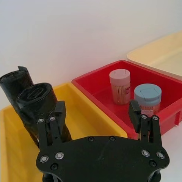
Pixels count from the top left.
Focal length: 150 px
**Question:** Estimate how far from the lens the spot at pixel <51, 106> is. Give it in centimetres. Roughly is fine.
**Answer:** 19 cm

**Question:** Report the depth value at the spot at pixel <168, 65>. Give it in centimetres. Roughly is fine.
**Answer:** 58 cm

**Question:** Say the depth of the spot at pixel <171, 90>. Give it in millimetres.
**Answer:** 344 mm

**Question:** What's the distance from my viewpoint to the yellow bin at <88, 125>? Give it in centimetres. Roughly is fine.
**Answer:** 37 cm

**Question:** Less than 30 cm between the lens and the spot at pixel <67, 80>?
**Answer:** no

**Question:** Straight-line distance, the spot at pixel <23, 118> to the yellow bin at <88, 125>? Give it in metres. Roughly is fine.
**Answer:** 0.21 m

